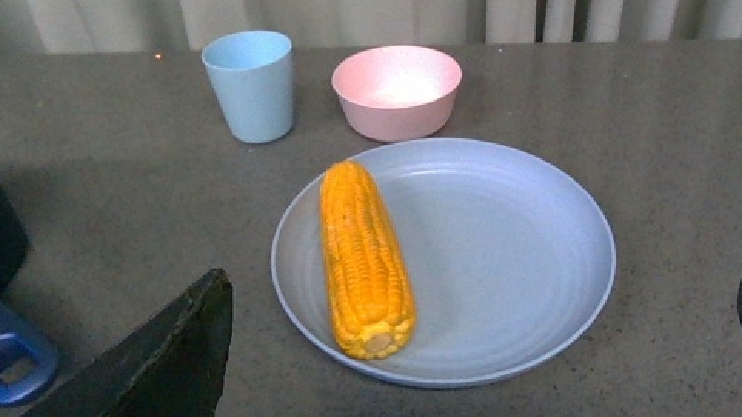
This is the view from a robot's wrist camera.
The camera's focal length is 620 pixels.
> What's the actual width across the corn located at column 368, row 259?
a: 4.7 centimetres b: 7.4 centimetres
a
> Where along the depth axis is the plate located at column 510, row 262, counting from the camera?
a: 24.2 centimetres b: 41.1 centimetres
b
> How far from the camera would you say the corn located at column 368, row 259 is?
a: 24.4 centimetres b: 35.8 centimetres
b
